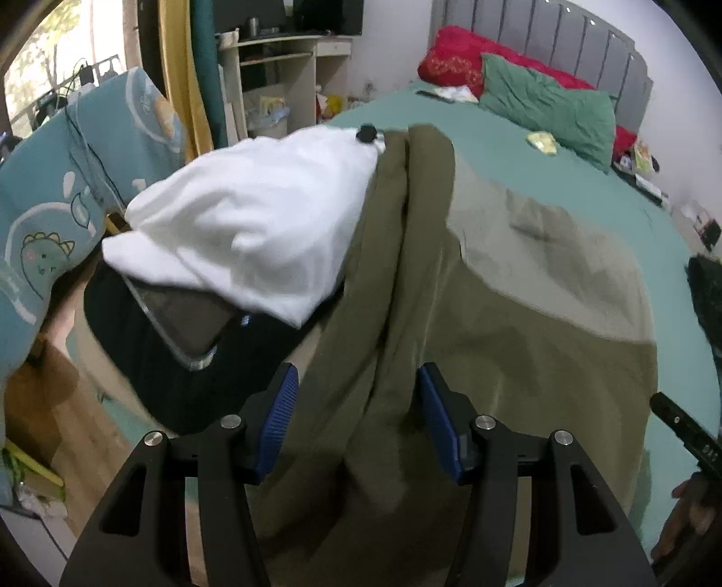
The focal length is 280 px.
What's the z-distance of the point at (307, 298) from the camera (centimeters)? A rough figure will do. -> About 15 cm
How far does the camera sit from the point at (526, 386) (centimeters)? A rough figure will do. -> About 13 cm
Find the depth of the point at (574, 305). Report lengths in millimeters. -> About 186 mm
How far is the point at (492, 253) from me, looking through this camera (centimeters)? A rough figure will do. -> About 19 cm
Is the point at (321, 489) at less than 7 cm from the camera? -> No
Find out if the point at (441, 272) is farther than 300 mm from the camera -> No
